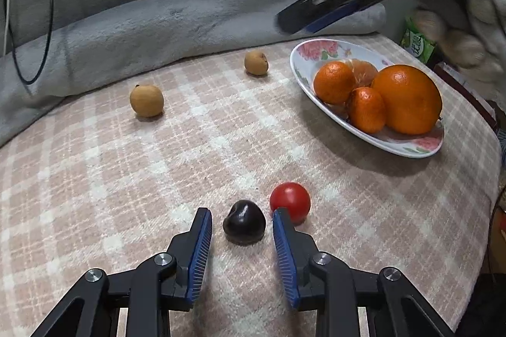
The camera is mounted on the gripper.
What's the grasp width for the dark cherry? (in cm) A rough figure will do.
2 cm

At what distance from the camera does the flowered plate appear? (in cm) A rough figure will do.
17 cm

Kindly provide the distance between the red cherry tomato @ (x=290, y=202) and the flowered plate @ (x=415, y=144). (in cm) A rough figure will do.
14 cm

